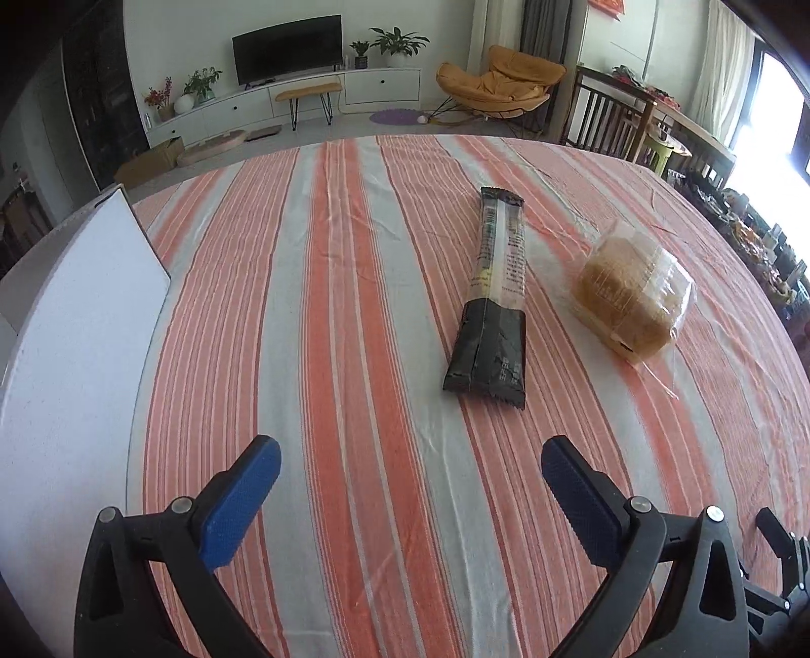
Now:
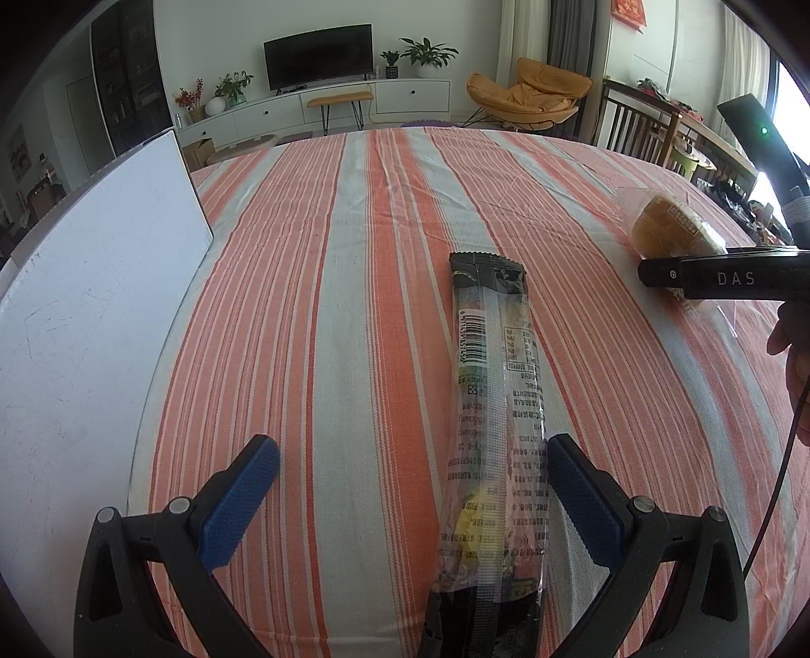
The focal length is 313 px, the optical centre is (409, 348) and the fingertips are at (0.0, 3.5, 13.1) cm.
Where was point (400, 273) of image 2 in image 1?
[330, 322]
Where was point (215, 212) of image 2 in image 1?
[172, 249]
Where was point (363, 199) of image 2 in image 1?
[304, 234]
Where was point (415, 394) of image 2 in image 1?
[337, 431]
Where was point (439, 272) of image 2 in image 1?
[366, 320]
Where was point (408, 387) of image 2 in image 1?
[331, 429]
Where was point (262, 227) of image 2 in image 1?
[213, 267]
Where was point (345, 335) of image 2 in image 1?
[281, 386]
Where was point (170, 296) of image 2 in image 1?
[138, 348]
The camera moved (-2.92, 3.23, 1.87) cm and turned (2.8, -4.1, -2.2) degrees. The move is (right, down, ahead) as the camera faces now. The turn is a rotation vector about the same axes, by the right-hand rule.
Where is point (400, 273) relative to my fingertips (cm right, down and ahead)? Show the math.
Same point in image 1: (330, 322)
Lens distortion: small
Without the rotation = (330, 322) rotated by (-2.8, 4.1, 2.2) degrees = (354, 335)
Parallax in y = 335 - 273 = 62 px
Pixels from centre = 335 - 348 = -13 px
Depth = (focal length * move down - pixels from centre * move ahead) / parallax = (313 * 3.23 - (-13) * 1.87) / 62 = (1010.99 - (-24.31)) / 62 = 1035.3 / 62 = 16.7 cm
Right of the camera = (x - centre x) * depth / focal length = (400 - 409) * 16.7 / 313 = -0.5 cm
Down from the camera = (y - centre y) * depth / focal length = (273 - 348) * 16.7 / 313 = -4.0 cm
From the fingertips = (right, down, depth) - fingertips = (-0.5, -4.0, 16.7) - (0.0, 3.5, 13.1) = (-0.5, -7.5, 3.6) cm
Between the fingers? no
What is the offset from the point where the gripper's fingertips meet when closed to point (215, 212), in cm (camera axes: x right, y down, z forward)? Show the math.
Same point in image 1: (172, 249)
Lens distortion: large, but it has little effect on this depth
Without the rotation = (172, 249) rotated by (-2.8, 4.1, 2.2) degrees = (212, 262)
Parallax in y = 262 - 212 = 50 px
Pixels from centre = 262 - 348 = -86 px
Depth = (focal length * move down - pixels from centre * move ahead) / parallax = (313 * 3.23 - (-86) * 1.87) / 50 = (1010.99 - (-160.82)) / 50 = 1171.81 / 50 = 23.4 cm
Right of the camera ≈ -18.3 cm
Down from the camera ≈ -12.8 cm
From the fingertips = (right, down, depth) - fingertips = (-18.3, -12.8, 23.4) - (0.0, 3.5, 13.1) = (-18.3, -16.3, 10.3) cm
Between the fingers? no
